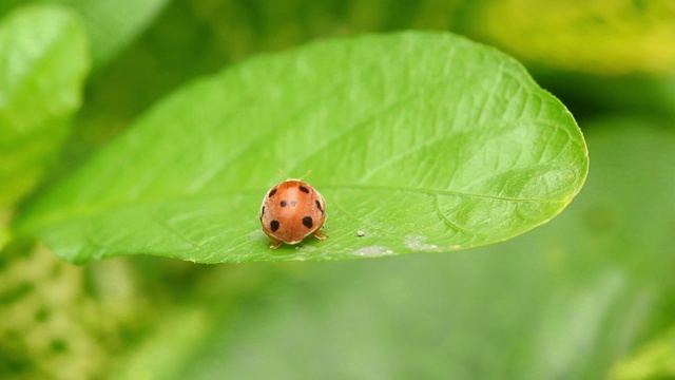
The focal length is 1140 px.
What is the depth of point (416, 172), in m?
0.094
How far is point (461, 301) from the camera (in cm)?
13.4
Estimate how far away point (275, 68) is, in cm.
11.3
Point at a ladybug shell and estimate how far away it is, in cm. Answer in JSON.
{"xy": [292, 212], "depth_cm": 9.3}
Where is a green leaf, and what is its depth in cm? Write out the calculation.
Pixel: (355, 143)
Opposite edges: (26, 210), (575, 126)
Apparent size = √((575 − 26)² + (210 − 126)²) = 555 px
Physical size ≈ 4.9 cm
Depth = focal length × physical size / apparent size = 1140 × 4.9 / 555 = 10.1 cm
